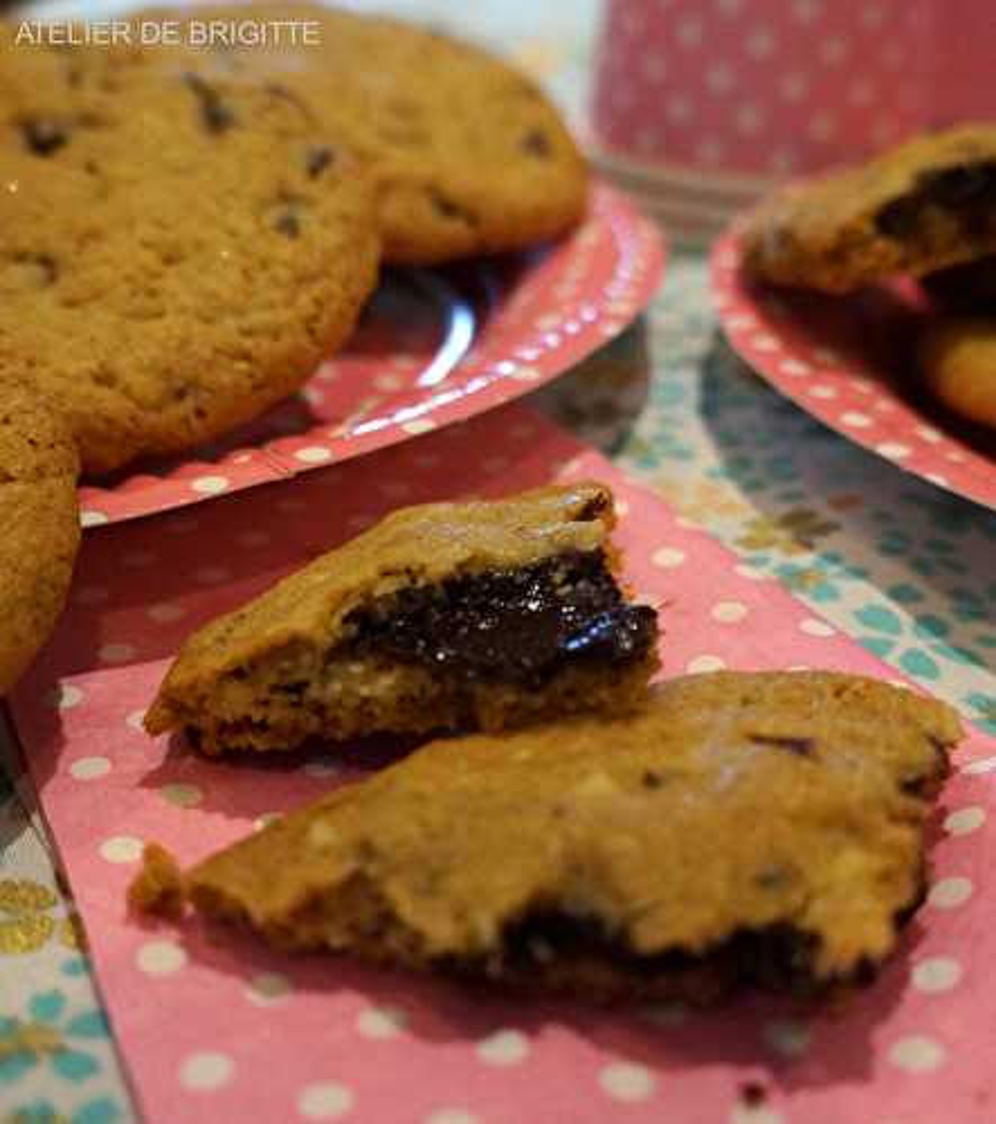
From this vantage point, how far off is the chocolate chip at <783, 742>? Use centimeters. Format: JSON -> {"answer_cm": 21.9}
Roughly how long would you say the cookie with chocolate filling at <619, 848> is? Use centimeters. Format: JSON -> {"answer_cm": 8.0}
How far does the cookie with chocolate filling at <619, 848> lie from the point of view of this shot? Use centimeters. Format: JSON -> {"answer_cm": 20.5}
